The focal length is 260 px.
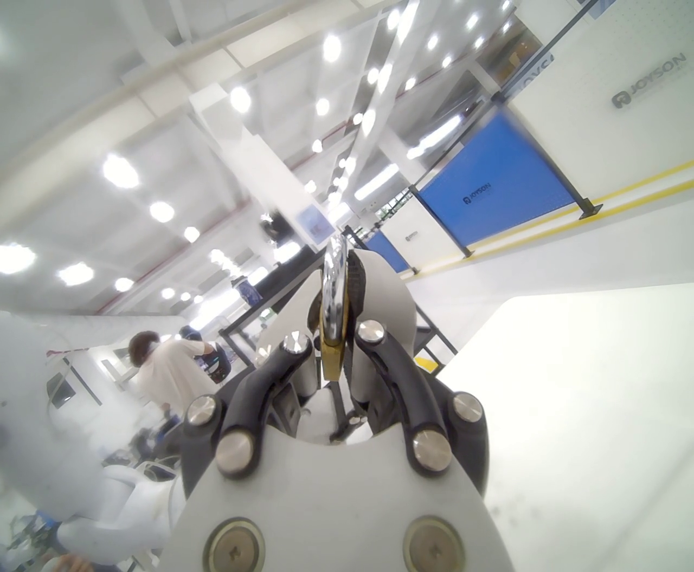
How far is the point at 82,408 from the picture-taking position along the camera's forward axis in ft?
12.605

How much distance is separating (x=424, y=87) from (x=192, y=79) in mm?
4802

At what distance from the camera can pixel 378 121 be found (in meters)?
5.259

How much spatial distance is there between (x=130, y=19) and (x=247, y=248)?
15.287 feet

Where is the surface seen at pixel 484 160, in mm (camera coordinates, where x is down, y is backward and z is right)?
(-1028, -2312, 1282)

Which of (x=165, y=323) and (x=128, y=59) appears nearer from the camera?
(x=128, y=59)

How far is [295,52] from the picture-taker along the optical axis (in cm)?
339.1

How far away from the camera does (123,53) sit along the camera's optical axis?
2.468 metres

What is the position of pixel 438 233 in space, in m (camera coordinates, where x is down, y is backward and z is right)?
(-0.561, -3.601, 1.323)

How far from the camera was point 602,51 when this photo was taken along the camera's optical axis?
1.260 m

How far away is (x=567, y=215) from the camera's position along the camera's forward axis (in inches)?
81.83

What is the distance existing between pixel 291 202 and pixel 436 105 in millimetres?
5456

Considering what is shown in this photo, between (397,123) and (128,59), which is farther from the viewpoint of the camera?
(397,123)

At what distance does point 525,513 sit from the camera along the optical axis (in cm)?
26.3

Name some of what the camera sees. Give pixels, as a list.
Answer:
- brass lock (331, 338)

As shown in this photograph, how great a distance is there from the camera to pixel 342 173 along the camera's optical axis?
6586mm

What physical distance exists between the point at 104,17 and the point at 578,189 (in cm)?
435.2

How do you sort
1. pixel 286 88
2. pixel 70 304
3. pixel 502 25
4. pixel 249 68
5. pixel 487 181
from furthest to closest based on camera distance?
pixel 502 25 → pixel 70 304 → pixel 286 88 → pixel 249 68 → pixel 487 181
